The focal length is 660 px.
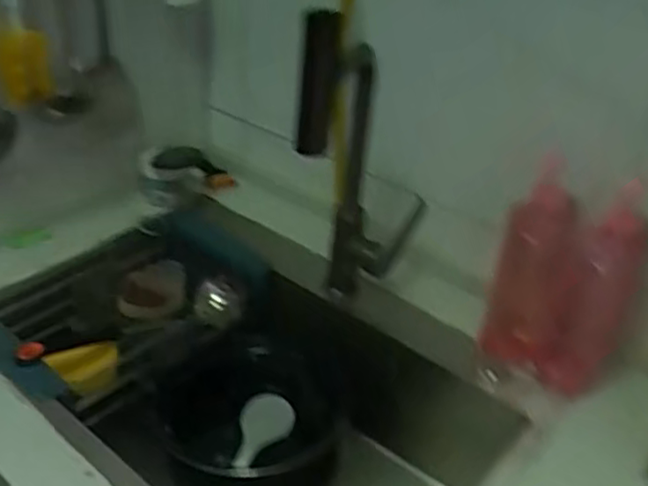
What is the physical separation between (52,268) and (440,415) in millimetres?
571

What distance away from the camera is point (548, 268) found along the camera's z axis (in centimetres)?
77.0

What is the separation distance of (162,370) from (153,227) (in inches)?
10.79

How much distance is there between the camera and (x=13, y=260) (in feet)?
2.938

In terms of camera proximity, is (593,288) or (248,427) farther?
(248,427)

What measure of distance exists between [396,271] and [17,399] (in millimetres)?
498

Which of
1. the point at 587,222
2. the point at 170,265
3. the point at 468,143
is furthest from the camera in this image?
the point at 468,143

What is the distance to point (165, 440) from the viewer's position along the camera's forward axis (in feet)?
2.383

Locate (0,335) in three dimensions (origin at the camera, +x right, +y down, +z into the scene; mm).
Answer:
(-396, 114, 794)

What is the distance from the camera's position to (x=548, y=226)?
0.753 meters

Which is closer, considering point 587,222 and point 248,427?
point 587,222

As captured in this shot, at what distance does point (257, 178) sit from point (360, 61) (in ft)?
1.513

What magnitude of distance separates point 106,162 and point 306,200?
35.7cm

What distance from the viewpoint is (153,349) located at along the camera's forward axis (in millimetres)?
859

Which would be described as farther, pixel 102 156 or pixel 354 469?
pixel 102 156

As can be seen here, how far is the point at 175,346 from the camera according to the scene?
0.878m

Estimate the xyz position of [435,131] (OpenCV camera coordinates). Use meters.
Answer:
(0.210, -0.210, 1.264)

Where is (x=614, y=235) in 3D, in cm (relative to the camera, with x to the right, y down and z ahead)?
(31.4, -0.8, 73.6)

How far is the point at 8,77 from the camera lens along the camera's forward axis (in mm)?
810

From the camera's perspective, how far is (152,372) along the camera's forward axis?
838 millimetres

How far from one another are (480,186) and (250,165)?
1.842ft

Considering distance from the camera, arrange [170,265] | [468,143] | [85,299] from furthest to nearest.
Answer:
[468,143] > [170,265] > [85,299]

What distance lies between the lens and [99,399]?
0.798 m
